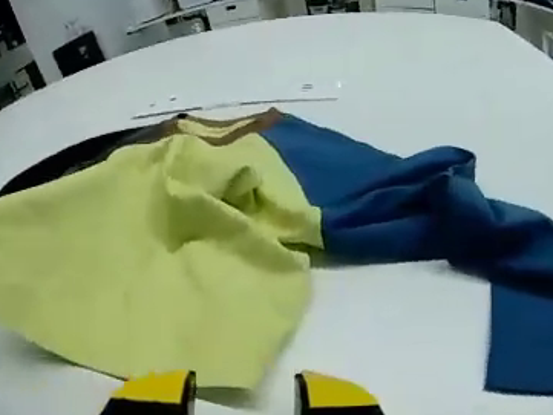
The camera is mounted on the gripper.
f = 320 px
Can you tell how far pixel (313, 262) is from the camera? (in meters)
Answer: 0.190 m
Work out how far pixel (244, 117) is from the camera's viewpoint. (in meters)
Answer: 0.357 m
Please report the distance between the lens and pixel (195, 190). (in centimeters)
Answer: 19.5 cm
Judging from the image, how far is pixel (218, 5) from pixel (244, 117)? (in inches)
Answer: 80.0 in
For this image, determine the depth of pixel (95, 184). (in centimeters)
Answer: 21.0 cm
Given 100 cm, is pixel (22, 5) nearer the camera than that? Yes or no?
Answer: No
